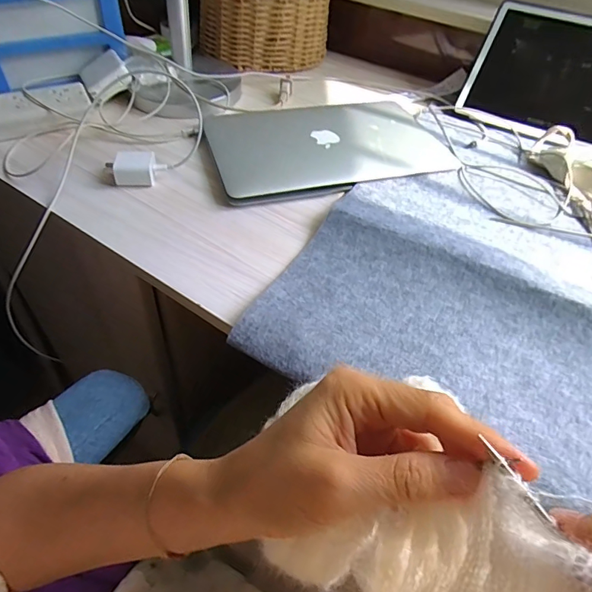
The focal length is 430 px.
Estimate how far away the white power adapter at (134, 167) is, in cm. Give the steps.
Endpoints: (106, 164), (154, 164)
Physical size ≈ 5.8 cm
Size in pixels = 154 - 106 = 48 px
Distance = focal length × physical size / size in pixels = 430 × 5.8 / 48 = 52.0 cm
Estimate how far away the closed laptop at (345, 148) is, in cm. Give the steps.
Endpoints: (216, 169), (439, 139)
Physical size ≈ 29.9 cm
Size in pixels = √((439 - 216)² + (169 - 139)²) = 225 px
Distance = focal length × physical size / size in pixels = 430 × 29.9 / 225 = 57.1 cm
